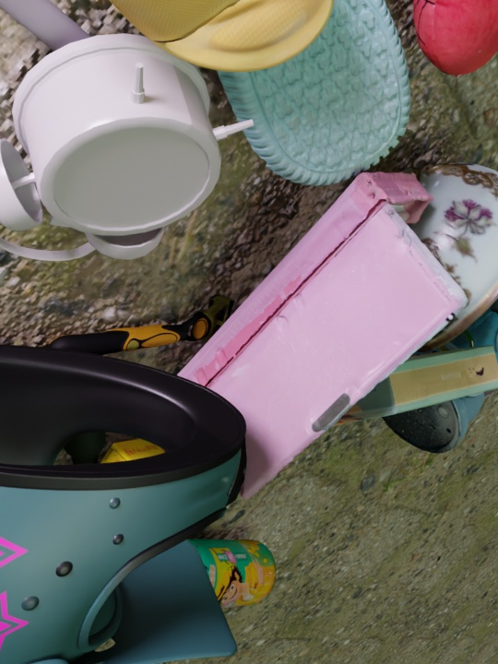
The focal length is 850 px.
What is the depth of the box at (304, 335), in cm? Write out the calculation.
Edges: (410, 174), (243, 495)
True span parallel to the image plane ≈ 26.0 cm
Span in the image = sqrt((410 - 243)^2 + (495 - 174)^2) = 362 px
Depth = focal length * true span / span in the image = 850 * 26.0 / 362 = 61.0 cm
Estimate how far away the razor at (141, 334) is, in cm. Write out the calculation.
Edges: (50, 348), (232, 300)
True span parallel to the image plane ≈ 13.6 cm
Span in the image = sqrt((232 - 50)^2 + (348 - 300)^2) = 188 px
Depth = focal length * true span / span in the image = 850 * 13.6 / 188 = 61.5 cm
